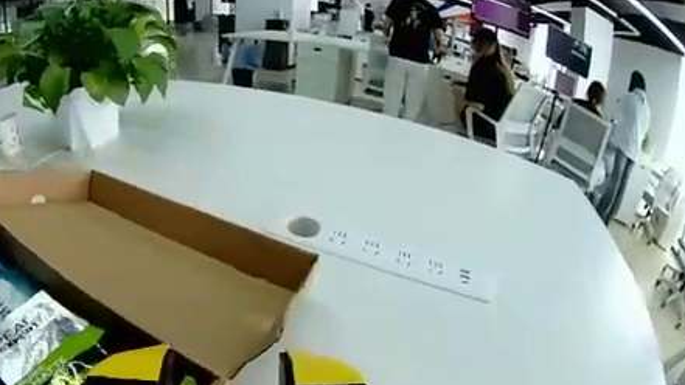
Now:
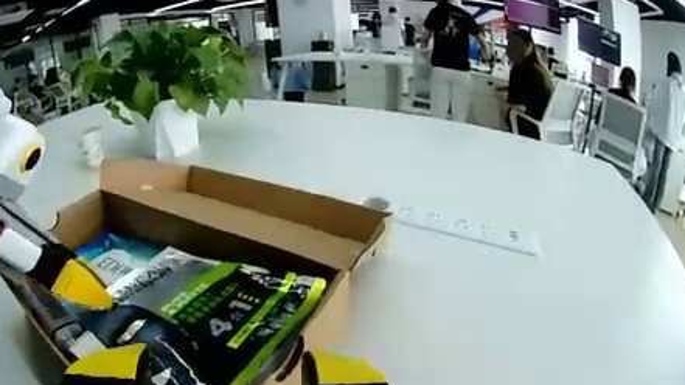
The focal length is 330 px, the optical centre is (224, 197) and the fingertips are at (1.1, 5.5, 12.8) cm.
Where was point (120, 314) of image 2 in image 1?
out of view
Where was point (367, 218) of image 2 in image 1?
[293, 260]
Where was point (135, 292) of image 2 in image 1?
[0, 352]
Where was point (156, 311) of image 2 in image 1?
out of view
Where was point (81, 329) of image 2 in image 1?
out of view
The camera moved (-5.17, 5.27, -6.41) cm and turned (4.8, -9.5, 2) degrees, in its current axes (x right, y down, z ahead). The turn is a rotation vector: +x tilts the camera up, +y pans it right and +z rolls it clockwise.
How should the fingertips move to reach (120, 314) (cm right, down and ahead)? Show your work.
Same point in image 1: out of view, so can't triangulate
Depth: about 22.0 cm
Right of the camera: about -7.5 cm
Down from the camera: about 8.5 cm
From the fingertips = (right, down, depth) - fingertips = (-7.5, 8.5, 22.0) - (1.1, 5.5, 12.8) = (-8.6, 3.0, 9.2) cm
Would the fingertips close on that exact spot? no
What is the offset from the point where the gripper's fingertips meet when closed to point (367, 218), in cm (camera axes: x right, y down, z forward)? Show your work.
Same point in image 1: (293, 260)
Lens distortion: small
With the camera's turn undone = (293, 260) rotated by (-4.8, 9.5, -2) degrees = (358, 290)
Shift in y = 290 - 218 = 72 px
Pixels from centre = 290 - 197 = 93 px
Depth = (focal length * move down - pixels from centre * move ahead) / shift = (330 * 5.27 - 93 * (-6.41)) / 72 = (1739.1 - (-596.13)) / 72 = 2335.23 / 72 = 32.4 cm
Right of the camera: about 15.1 cm
Down from the camera: about 2.2 cm
From the fingertips = (right, down, depth) - fingertips = (15.1, 2.2, 32.4) - (1.1, 5.5, 12.8) = (14.0, -3.3, 19.6) cm
Would the fingertips close on that exact spot? no
